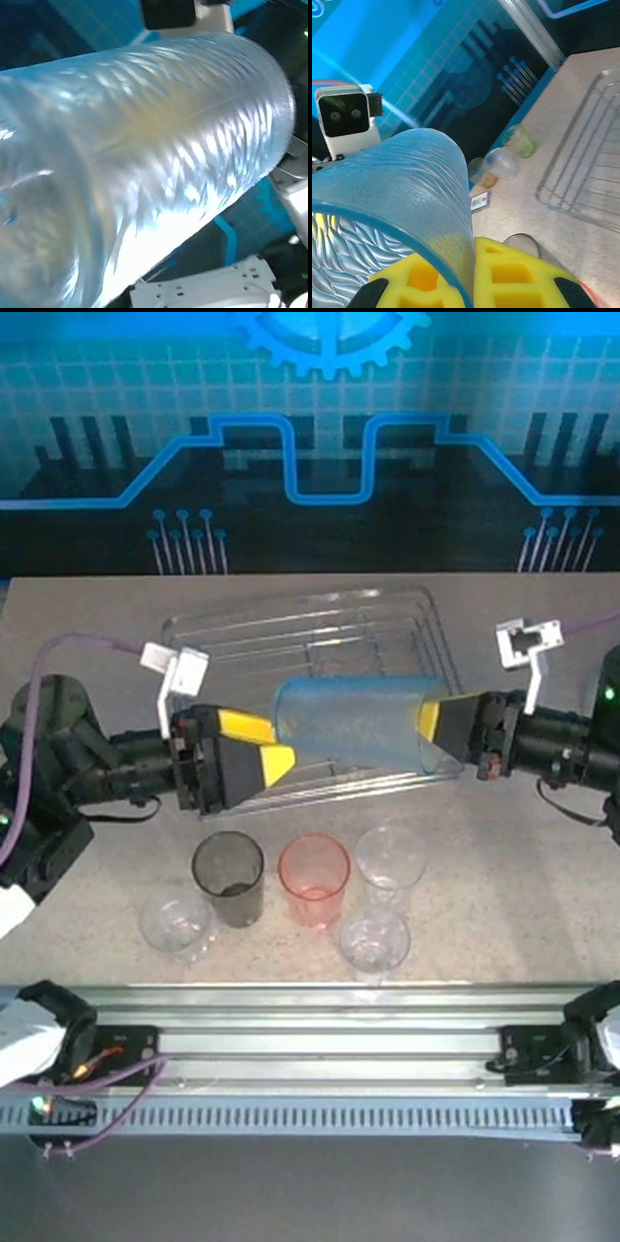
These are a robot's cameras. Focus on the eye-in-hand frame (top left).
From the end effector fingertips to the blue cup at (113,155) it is 3.7 centimetres.
